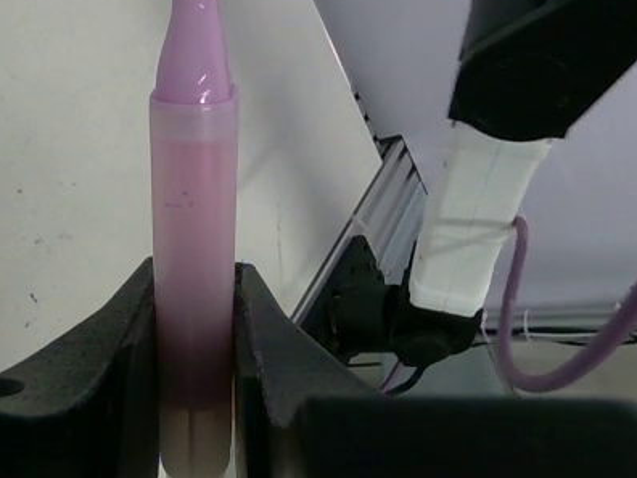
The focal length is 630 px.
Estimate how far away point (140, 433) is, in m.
0.094
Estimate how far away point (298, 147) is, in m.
0.616
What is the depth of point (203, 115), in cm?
9.8
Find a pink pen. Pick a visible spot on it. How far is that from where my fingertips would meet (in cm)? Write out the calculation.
Where the fingertips would meet: at (202, 273), depth ≈ 14.9 cm
Pink pen: at (195, 94), depth ≈ 9.8 cm
Forward = object depth - fingertip depth = 9.8 - 14.9 = -5.1 cm
Right of the fingertips ≈ 0.1 cm
Down from the fingertips ≈ -3.4 cm
Straight-line distance = sqrt(forward^2 + right^2 + down^2) = sqrt((-5.1)^2 + 0.1^2 + (-3.4)^2) = 6.1 cm
